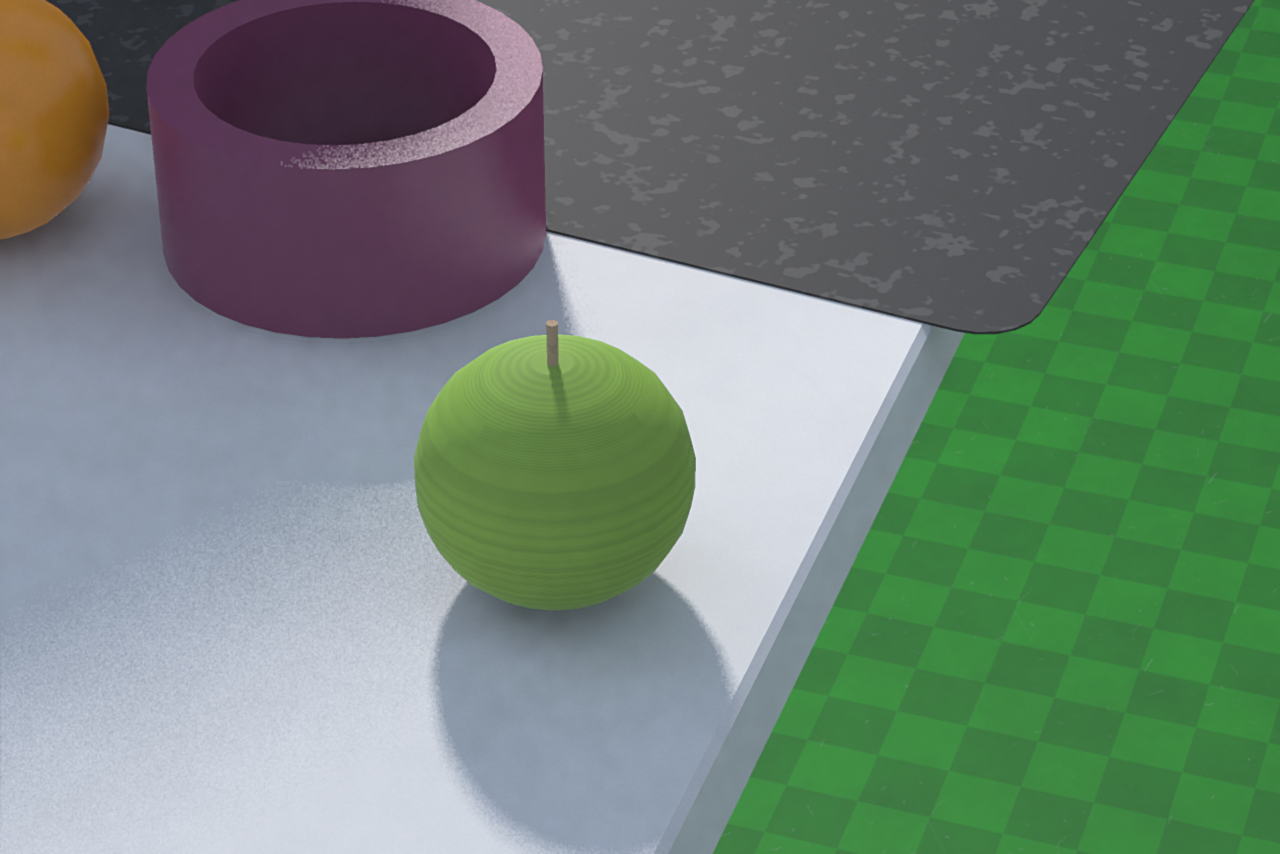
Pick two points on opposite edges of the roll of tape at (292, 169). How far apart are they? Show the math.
Actual span ≈ 9.7 cm
Edge pixels: (155, 169), (544, 169)
Span in pixels = 544 - 155 = 389 px
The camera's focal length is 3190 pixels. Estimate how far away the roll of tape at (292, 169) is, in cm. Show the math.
Distance from the camera = focal length · actual span / span in pixels = 3190 · 9.7 / 389 = 79.5 cm
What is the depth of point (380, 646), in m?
0.688
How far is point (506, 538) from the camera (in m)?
0.667
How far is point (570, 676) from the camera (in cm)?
67.9
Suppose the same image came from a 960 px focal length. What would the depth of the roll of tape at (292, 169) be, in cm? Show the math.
Distance from the camera = focal length · actual span / span in pixels = 960 · 9.7 / 389 = 23.9 cm
